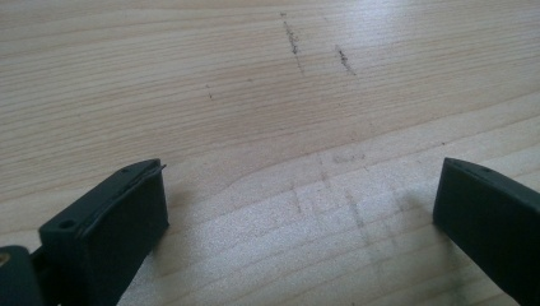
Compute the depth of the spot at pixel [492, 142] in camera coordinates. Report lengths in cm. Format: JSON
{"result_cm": 11.2}

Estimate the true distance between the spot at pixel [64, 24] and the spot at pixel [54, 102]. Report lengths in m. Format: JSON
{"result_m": 0.050}

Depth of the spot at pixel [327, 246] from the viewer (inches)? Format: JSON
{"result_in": 3.7}

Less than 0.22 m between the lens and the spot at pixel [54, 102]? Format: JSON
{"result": true}

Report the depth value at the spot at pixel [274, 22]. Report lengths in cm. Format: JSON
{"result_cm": 14.2}

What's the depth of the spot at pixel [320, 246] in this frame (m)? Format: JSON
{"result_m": 0.094}

